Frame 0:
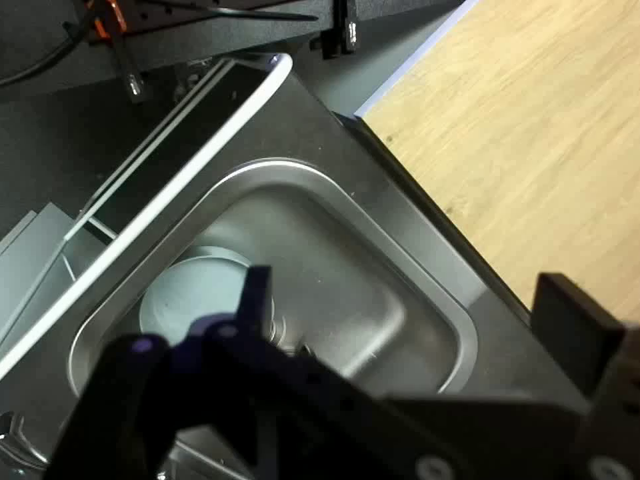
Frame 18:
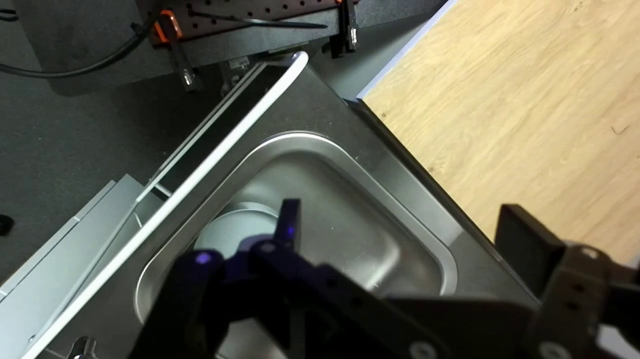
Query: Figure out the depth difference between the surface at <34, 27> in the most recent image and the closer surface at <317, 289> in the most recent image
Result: 37.0 centimetres
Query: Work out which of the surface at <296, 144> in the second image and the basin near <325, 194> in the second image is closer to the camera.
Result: the surface at <296, 144> in the second image
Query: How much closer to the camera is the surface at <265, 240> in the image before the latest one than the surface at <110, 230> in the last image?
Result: 28.6 centimetres
